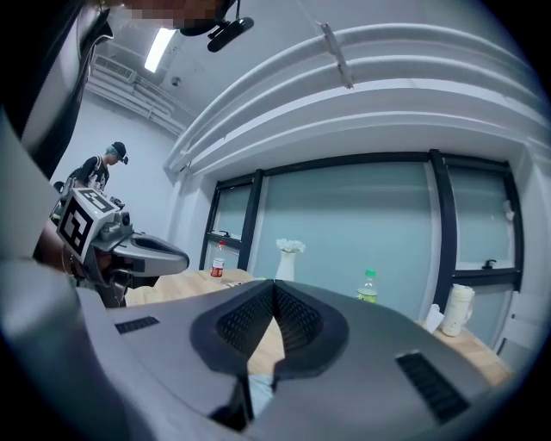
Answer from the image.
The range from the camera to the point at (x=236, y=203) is 69.4 in.
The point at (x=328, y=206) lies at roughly 41.8 in from the camera.
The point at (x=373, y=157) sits 33.8 in from the camera.
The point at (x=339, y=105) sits 28.4 in from the camera.
